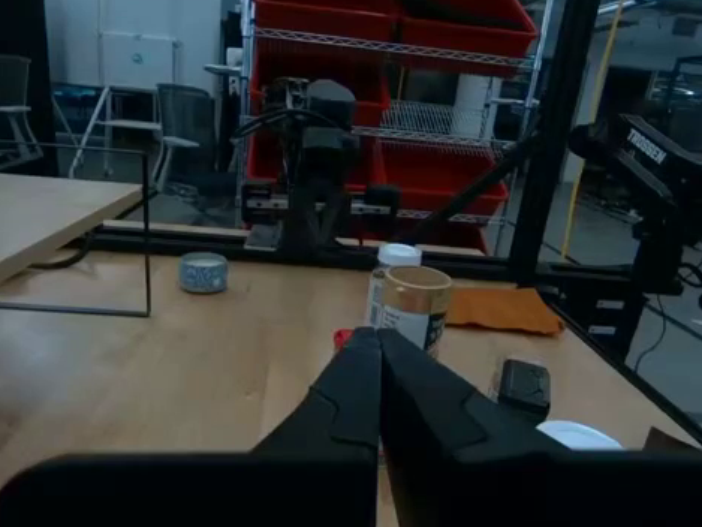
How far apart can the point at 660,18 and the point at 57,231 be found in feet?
17.878

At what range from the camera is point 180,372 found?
1.434 ft

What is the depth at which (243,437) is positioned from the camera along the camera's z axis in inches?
14.30

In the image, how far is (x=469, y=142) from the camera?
224.9 cm

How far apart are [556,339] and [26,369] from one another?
57.4cm

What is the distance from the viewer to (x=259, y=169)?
2.078 metres

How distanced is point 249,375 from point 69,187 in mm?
246

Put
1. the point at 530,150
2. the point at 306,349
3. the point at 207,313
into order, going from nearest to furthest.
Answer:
the point at 306,349 < the point at 207,313 < the point at 530,150

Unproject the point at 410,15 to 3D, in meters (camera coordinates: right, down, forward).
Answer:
(0.247, -1.031, 2.027)

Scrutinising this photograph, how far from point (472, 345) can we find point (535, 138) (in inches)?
14.51

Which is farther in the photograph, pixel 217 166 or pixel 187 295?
pixel 217 166

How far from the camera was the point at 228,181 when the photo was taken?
3.423 m

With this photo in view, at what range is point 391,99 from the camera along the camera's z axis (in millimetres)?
2299

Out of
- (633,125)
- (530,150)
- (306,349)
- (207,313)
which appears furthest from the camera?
(633,125)

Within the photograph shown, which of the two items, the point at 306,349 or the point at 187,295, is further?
the point at 187,295

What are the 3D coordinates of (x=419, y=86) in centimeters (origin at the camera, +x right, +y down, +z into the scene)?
(34.5, -89.6, 246.6)

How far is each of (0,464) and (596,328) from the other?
2.809ft

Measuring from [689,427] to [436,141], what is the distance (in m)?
1.911

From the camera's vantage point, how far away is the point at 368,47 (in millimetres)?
1976

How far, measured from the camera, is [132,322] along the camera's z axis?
20.42 inches

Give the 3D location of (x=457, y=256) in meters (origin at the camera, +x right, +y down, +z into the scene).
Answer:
(0.184, -0.011, 0.852)

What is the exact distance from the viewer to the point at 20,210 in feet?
1.190
